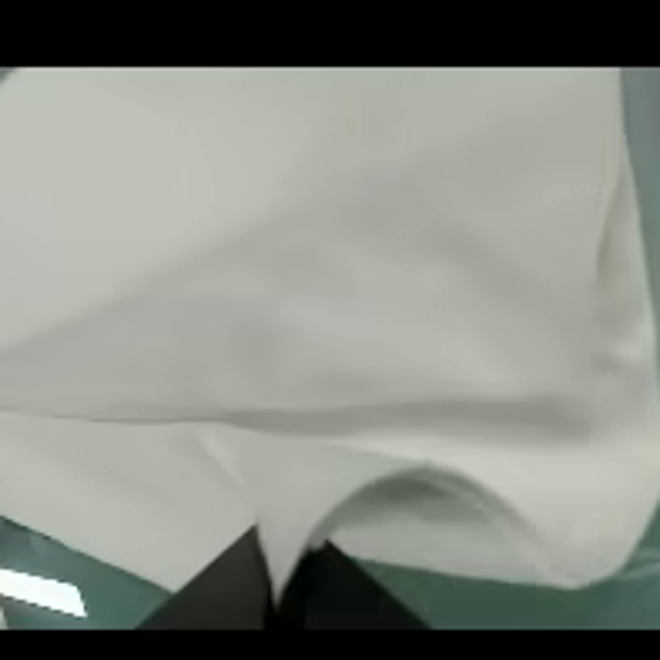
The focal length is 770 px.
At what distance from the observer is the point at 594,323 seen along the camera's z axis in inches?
8.39

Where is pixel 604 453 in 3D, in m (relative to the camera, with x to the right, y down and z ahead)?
(0.077, 0.035, 0.221)

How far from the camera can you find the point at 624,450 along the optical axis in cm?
21.7

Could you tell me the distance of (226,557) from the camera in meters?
0.159

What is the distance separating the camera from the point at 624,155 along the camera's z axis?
0.651 ft

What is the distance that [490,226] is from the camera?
0.223m

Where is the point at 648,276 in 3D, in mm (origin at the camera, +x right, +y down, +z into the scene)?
(80, -13, 202)

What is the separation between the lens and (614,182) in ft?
0.663

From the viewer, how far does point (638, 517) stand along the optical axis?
21.7cm

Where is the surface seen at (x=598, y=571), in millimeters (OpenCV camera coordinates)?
(78, 70, 226)

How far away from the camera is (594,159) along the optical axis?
0.668 ft

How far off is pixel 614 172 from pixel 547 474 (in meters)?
0.086

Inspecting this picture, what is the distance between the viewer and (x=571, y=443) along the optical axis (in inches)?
8.87

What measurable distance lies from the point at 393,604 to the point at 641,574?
112 mm
